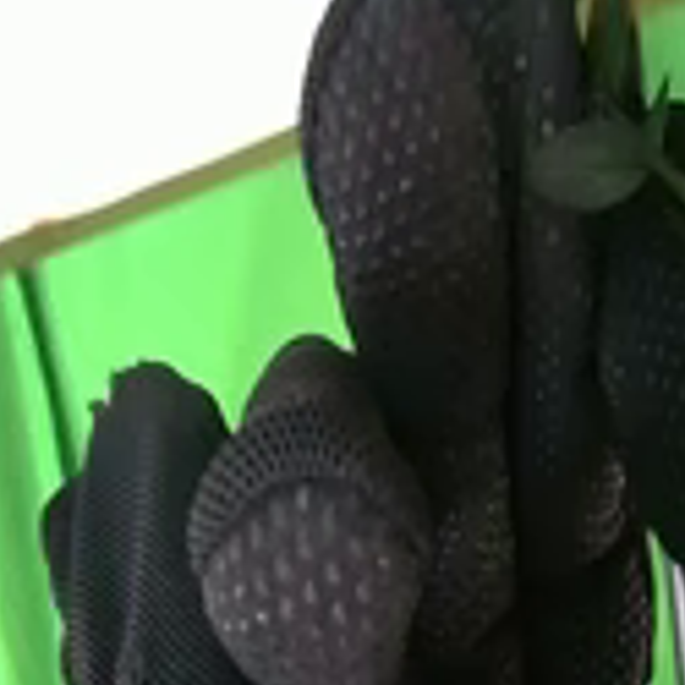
How much distance separates the camera from the surface at (671, 19)? Roughly is fine. around 1.2 metres
How much distance separates the camera from the surface at (41, 375)? Roughly is fine. around 1.3 metres
How much distance separates the camera from the surface at (8, 616)? Roughly is fine. around 1.3 metres
How much distance separates the camera from the surface at (221, 260)? Roughly is fine. around 1.2 metres
